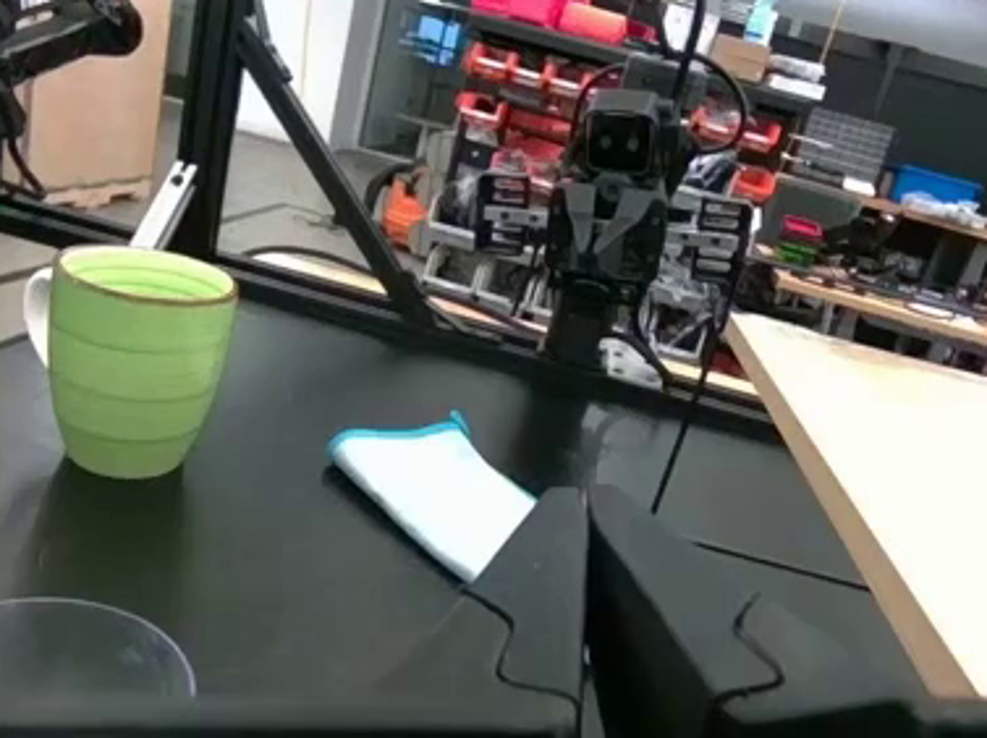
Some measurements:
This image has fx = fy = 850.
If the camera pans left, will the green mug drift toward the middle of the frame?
yes
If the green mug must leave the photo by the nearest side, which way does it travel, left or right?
left
